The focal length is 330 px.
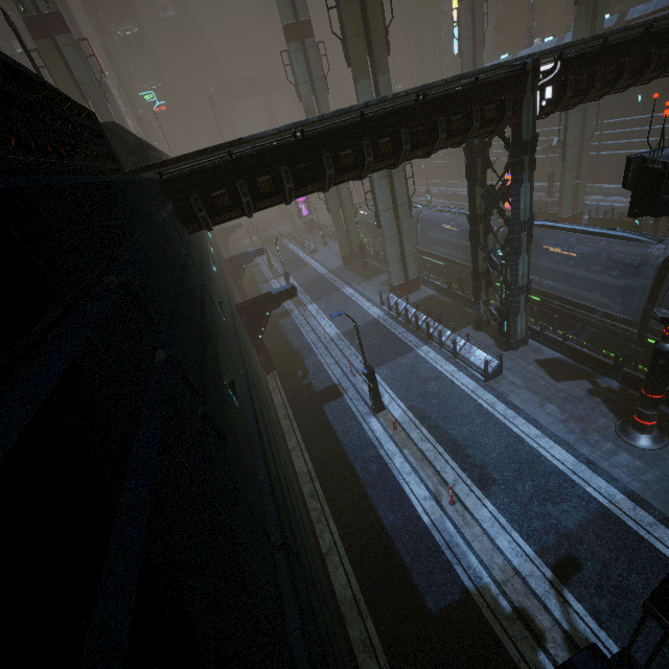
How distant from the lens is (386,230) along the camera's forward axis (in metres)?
22.7

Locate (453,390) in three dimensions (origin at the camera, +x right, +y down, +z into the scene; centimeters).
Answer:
(568, 267, 1600)

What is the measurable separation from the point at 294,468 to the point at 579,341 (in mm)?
14724

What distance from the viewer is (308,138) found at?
9469 millimetres

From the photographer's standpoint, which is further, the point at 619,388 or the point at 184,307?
the point at 619,388

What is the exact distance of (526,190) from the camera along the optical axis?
44.2 feet

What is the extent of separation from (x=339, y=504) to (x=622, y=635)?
8.16 meters

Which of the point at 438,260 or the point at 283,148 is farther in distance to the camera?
the point at 438,260

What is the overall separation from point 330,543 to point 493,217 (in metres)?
19.3

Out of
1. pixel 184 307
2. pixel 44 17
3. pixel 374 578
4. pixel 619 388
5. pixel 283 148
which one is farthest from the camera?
pixel 44 17

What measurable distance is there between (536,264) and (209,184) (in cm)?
1815

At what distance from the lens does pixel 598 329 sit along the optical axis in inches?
610

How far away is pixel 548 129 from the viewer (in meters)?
38.4

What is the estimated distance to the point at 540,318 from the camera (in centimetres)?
1867

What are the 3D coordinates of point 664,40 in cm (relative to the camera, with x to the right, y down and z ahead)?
(1206, -1076, 1223)

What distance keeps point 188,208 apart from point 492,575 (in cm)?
1354

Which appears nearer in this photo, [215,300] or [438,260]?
[215,300]

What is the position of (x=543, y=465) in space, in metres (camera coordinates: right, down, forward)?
(7.39, 4.65, 11.85)

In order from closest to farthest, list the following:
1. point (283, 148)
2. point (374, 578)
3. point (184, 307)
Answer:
point (184, 307) < point (283, 148) < point (374, 578)

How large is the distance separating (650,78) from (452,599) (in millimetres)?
20752

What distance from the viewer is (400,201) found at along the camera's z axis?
872 inches

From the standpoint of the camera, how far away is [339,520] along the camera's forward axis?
12086 mm

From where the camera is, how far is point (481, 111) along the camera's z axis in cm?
1110
